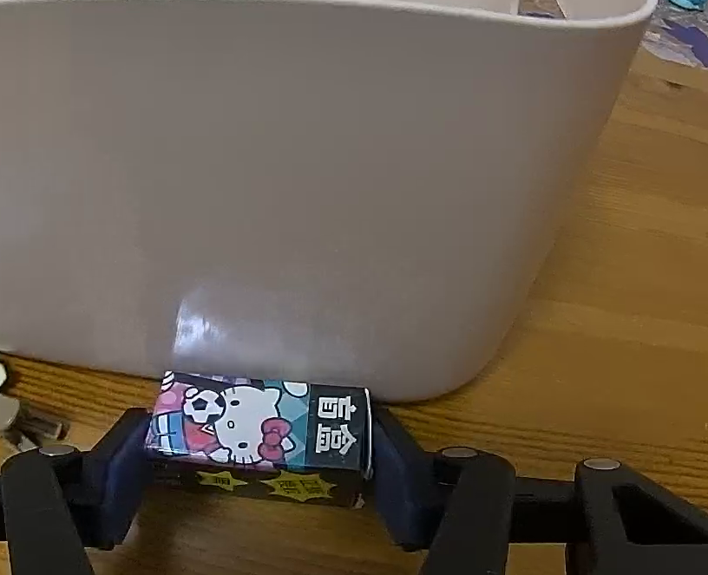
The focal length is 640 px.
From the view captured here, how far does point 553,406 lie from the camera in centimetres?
18.4

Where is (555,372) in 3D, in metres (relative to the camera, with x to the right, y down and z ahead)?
(0.063, 0.026, 0.193)

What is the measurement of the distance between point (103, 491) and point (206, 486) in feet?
0.18

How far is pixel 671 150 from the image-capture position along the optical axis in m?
0.29

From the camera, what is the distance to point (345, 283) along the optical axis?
0.424ft

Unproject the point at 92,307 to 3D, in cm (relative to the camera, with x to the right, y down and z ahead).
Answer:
(-5.9, 0.5, 14.0)

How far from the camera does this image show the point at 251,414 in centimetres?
13.3

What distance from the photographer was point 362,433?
0.431 ft

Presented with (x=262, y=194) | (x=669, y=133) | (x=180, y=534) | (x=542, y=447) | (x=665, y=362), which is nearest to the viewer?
(x=262, y=194)

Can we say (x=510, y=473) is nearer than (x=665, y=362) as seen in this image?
Yes

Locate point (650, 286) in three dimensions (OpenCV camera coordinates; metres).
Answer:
(0.110, 0.000, 0.222)

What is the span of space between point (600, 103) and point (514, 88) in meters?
0.02

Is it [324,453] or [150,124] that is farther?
[324,453]

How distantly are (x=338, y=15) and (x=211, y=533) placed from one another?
0.12 m

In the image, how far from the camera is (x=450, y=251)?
123mm

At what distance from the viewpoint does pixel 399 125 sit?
99 mm

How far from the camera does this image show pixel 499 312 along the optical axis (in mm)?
150

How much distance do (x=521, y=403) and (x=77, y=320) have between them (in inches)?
4.88

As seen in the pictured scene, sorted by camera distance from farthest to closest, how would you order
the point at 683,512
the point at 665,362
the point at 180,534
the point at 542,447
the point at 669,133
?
the point at 669,133
the point at 665,362
the point at 542,447
the point at 180,534
the point at 683,512

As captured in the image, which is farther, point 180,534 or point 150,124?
point 180,534

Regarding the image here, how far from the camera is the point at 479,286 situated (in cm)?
13.5

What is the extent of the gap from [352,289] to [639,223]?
0.17m

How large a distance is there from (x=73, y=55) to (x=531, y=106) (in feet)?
0.23
